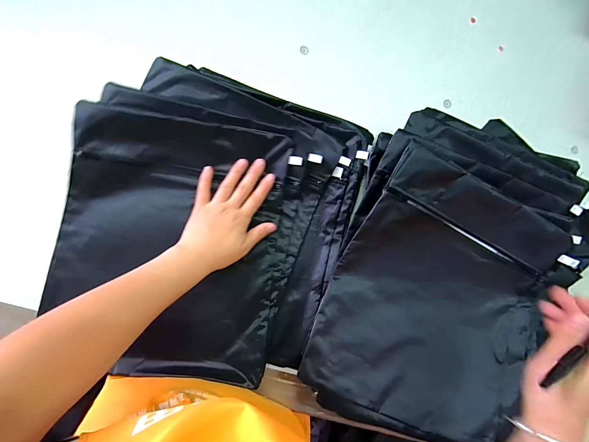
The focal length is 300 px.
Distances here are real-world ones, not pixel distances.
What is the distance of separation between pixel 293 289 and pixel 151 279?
0.188m

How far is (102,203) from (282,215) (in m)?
0.237

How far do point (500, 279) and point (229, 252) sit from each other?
15.41 inches

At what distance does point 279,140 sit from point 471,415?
0.448 meters

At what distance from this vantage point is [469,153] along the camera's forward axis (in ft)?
1.312

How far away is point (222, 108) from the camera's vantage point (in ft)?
1.287

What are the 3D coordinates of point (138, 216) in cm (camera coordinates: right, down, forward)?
(-20.6, -0.6, 39.2)

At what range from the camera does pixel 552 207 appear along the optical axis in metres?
0.420

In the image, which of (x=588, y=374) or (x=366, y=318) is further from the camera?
(x=366, y=318)

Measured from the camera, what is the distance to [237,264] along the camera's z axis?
40.7 cm

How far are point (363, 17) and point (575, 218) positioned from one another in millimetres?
435

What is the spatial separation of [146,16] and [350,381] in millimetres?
573

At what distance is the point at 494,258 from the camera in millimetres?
425

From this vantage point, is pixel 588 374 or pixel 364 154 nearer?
pixel 588 374

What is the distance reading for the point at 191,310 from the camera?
397mm

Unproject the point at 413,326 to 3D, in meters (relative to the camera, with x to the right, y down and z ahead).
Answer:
(0.168, 0.149, 0.418)

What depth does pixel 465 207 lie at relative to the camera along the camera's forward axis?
0.400 m

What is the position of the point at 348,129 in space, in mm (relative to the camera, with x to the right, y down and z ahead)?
(75, -127, 413)

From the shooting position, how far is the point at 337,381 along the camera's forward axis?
1.231ft

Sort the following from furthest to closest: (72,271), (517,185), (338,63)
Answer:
(338,63) > (517,185) > (72,271)

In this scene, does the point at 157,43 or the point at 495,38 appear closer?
the point at 157,43

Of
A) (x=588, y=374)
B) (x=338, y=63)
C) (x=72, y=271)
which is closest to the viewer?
(x=588, y=374)

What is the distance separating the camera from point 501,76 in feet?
1.638
